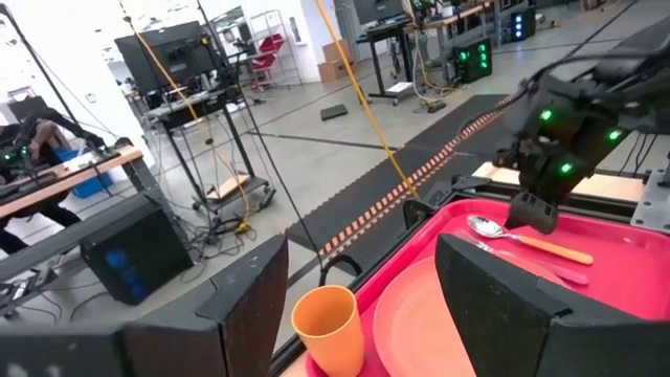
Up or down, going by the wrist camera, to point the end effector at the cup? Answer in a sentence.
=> Shift down, then it points at the cup.
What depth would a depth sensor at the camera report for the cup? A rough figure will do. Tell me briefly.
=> Depth: 424 millimetres.
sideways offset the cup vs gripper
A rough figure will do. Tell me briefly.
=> Something like 27 millimetres left.
